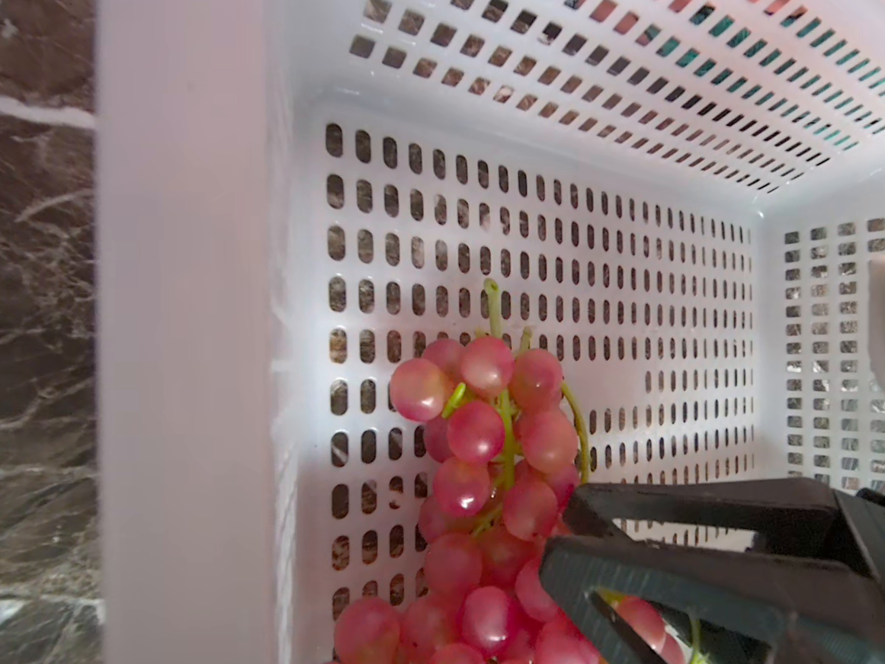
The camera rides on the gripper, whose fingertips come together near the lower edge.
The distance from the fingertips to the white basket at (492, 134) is 7.0 in.
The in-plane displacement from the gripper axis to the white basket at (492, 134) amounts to 0.4 in to the left and 2.9 in up.
